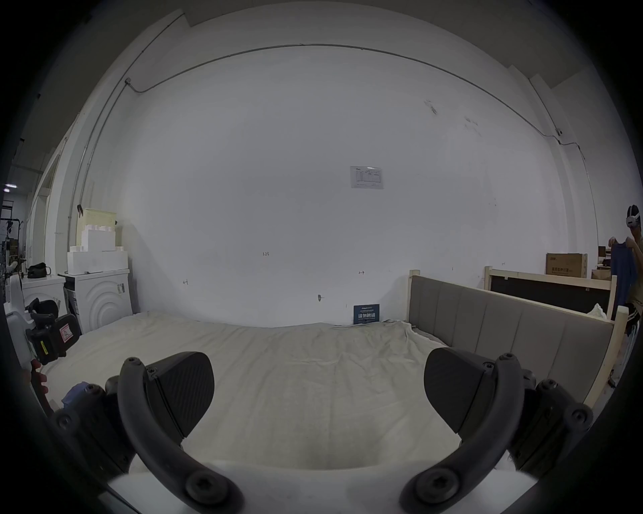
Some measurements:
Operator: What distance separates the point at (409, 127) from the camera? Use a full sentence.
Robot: In camera coordinates, the point at (409, 127) has a depth of 47.2 inches.
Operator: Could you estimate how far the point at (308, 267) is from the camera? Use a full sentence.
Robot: From where the picture was taken, the point at (308, 267) is about 47.1 inches away.
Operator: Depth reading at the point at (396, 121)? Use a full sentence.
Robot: Measured from the camera, the point at (396, 121) is 47.0 inches away.
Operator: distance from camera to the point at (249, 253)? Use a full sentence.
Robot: The point at (249, 253) sits 46.4 inches from the camera.
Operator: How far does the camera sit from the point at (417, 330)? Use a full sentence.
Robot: The distance between the lens and the point at (417, 330) is 35.3 inches.
